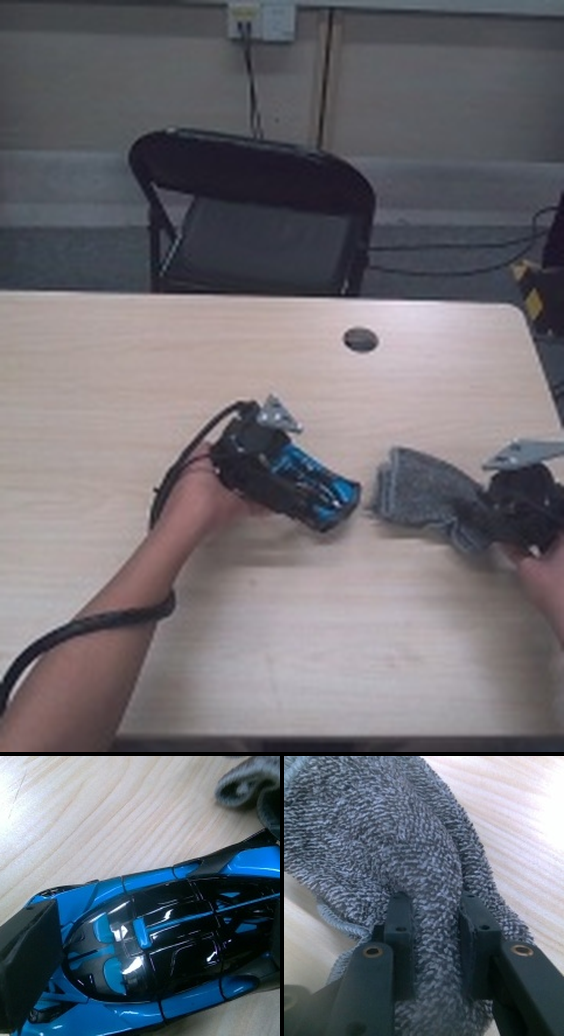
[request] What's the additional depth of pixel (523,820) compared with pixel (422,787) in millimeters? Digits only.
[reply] 53
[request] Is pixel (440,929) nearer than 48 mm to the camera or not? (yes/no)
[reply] No
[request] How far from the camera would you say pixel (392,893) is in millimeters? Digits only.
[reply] 95
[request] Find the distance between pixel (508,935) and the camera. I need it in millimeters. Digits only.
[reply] 95
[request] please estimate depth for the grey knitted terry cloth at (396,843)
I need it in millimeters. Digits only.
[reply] 94
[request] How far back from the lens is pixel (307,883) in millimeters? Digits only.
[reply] 100
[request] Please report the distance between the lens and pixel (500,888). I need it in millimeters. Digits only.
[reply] 155
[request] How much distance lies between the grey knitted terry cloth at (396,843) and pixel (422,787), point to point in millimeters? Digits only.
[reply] 46
